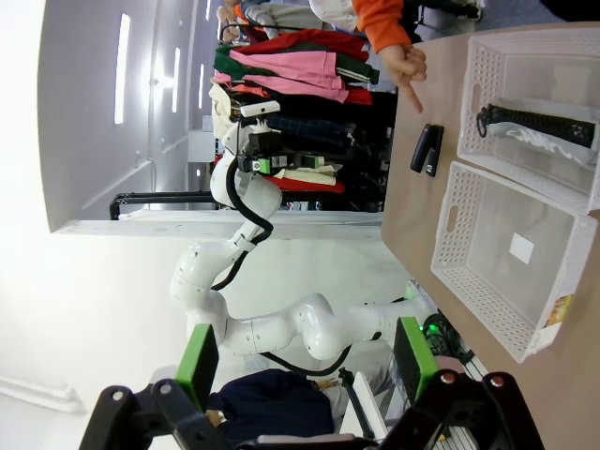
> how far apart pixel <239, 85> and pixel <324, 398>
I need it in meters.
1.874 meters
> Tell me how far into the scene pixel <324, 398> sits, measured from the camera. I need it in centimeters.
186.8 centimeters
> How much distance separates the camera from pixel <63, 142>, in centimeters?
188.1 centimeters
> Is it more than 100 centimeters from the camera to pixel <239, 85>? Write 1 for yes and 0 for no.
1
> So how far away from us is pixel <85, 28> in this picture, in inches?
74.5 inches
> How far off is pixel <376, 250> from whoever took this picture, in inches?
82.4 inches
